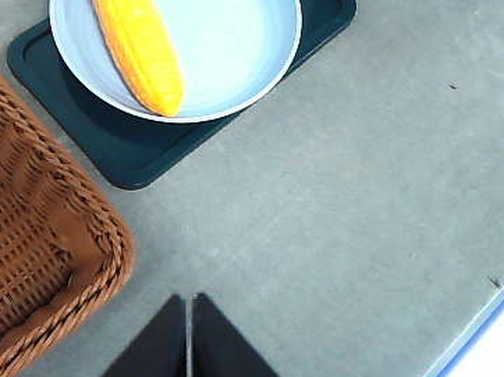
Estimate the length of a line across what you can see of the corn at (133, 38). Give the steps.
Real size ≈ 4.9 cm
Opposite edges: (108, 49), (165, 25)
Size in the image = √((165 − 108)² + (49 − 25)²) = 62 px
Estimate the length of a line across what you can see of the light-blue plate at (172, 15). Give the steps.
Real size ≈ 20.5 cm
Opposite edges: (49, 15), (301, 15)
Size in the image = 301 − 49 = 252 px
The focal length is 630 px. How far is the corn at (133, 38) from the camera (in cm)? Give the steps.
Depth = focal length × real size ÷ size in the image = 630 × 4.9 ÷ 62 = 49.8 cm
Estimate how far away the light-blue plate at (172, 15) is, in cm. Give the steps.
Depth = focal length × real size ÷ size in the image = 630 × 20.5 ÷ 252 = 51.2 cm
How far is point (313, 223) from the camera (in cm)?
47.8
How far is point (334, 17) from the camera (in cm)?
55.2
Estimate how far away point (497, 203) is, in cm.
49.7
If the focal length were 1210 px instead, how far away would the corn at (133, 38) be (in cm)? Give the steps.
Depth = focal length × real size ÷ size in the image = 1210 × 4.9 ÷ 62 = 95.6 cm
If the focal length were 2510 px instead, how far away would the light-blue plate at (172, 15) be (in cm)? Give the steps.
Depth = focal length × real size ÷ size in the image = 2510 × 20.5 ÷ 252 = 204.2 cm
